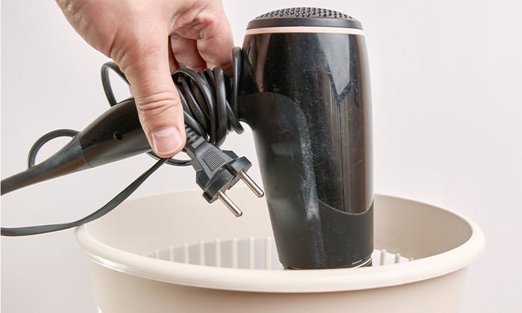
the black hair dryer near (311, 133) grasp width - 8cm
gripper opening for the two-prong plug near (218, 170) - 3cm
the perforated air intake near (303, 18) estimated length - 7cm
